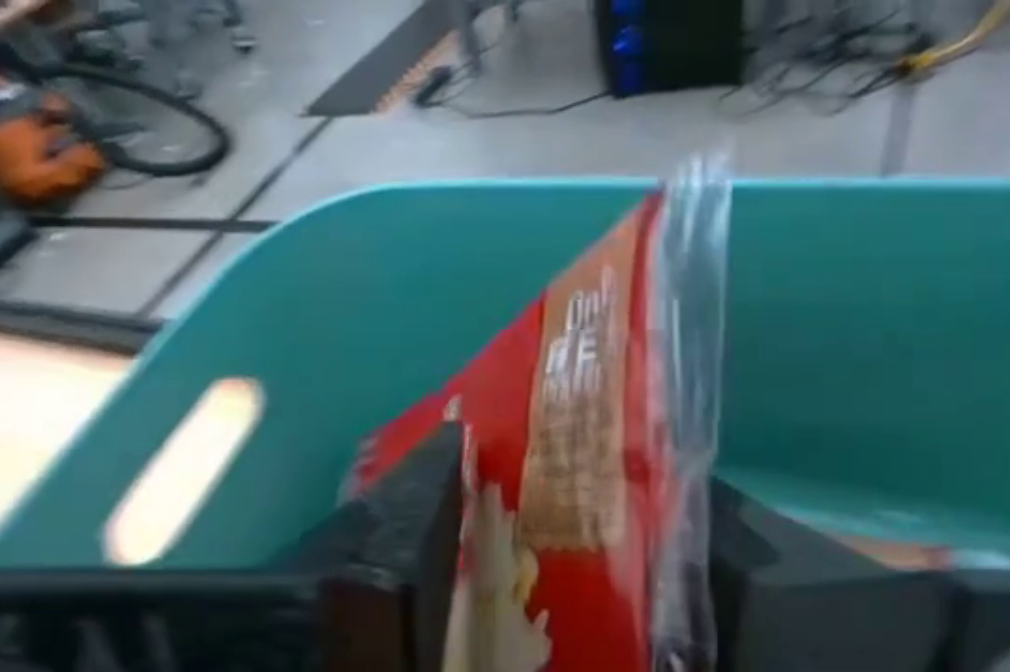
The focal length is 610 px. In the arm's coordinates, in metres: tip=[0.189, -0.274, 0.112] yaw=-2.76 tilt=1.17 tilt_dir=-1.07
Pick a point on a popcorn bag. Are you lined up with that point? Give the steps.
Popcorn bag: at (581, 399)
Where the gripper would land if it went straight down: (524, 444)
Offset right in the picture ≈ 0.011 m
Offset up in the picture ≈ -0.014 m, after correcting for the viewing angle (in raw pixels, the point is above the landing spot)
Picture right, in the arm's axes = (cos(yaw), sin(yaw)) = (cos(-2.76), sin(-2.76)) = (-0.928, -0.372)
Picture up, in the arm's axes = (-sin(yaw), cos(yaw)) = (0.372, -0.928)
Move = offset right * picture right + offset up * picture up = 0.011 * (-0.928, -0.372) + (-0.014) * (0.372, -0.928) = (-0.015, 0.009) m
New position = tip + move = (0.189, -0.274) + (-0.015, 0.009) = (0.174, -0.265) m
Length of the move = sqrt((-0.015)^2 + 0.009^2) = 0.017 m
Lined up (within 0.02 m)? 0.017 < 0.02, so yes
